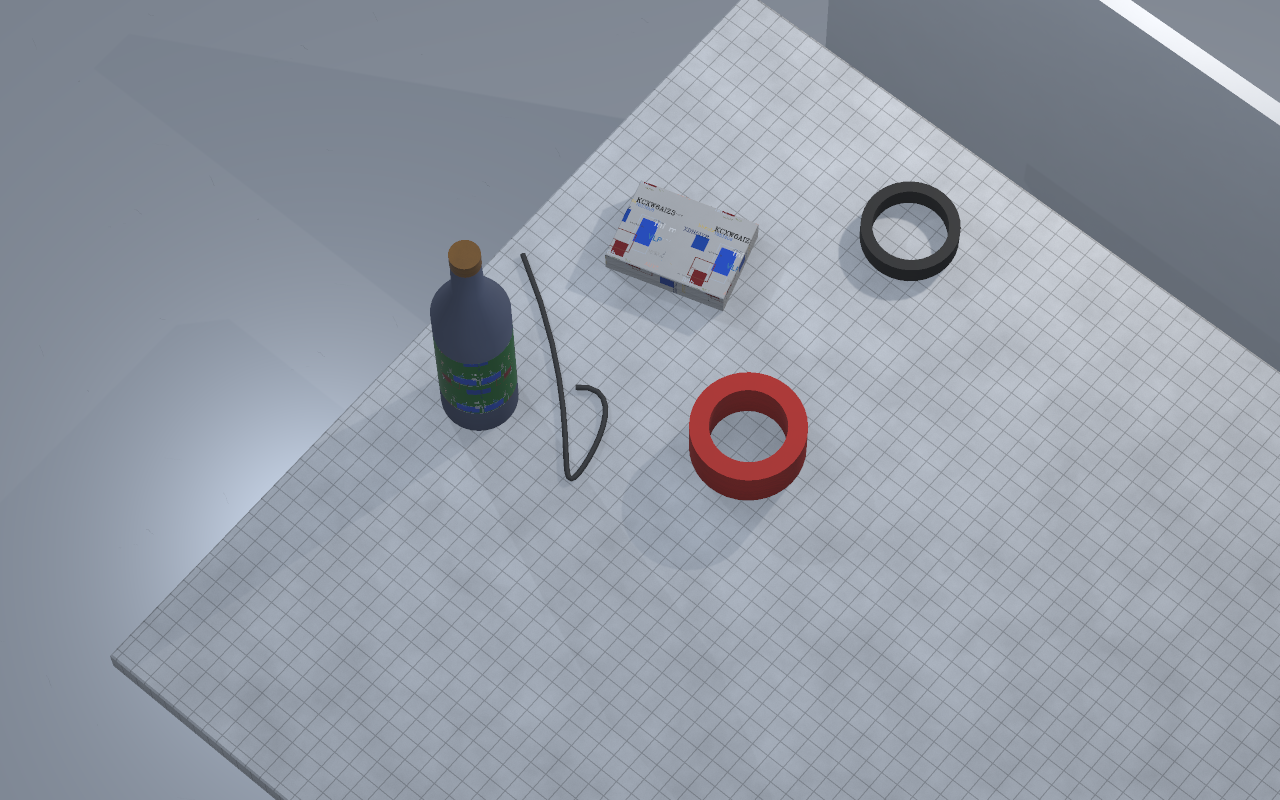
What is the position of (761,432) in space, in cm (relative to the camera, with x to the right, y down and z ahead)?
(11.8, 3.2, 380.5)

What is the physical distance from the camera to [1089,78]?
400.1cm

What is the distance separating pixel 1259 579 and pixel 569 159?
47.43 inches

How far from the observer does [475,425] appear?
149.50 inches

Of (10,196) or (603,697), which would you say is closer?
(603,697)

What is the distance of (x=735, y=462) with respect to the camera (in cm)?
373.9

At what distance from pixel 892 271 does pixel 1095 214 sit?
1.434 ft

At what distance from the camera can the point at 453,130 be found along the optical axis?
15.234 ft

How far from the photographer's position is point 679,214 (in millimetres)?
3875

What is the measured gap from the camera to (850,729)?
3.675 m

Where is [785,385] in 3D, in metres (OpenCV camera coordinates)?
(0.140, -0.014, 3.773)

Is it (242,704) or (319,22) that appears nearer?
(242,704)

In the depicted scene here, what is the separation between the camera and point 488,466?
12.441 ft

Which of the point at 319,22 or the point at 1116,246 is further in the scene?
the point at 319,22

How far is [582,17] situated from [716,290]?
0.948 meters

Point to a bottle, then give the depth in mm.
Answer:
(474, 343), 3637 mm

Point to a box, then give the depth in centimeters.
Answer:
(681,245), 386.0 centimeters

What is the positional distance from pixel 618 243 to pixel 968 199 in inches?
13.97

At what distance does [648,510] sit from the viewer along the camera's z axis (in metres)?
3.771
